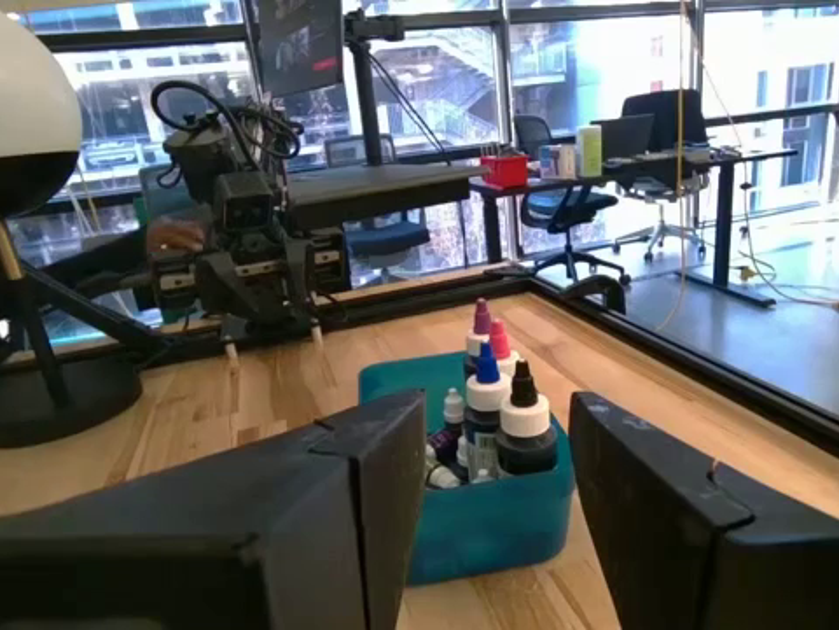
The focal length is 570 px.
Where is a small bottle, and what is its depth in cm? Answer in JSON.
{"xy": [523, 440], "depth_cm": 31.2}
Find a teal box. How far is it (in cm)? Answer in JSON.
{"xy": [493, 525], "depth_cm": 31.2}
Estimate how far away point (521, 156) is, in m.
2.395
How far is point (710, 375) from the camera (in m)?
0.504
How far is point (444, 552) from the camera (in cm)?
31.5
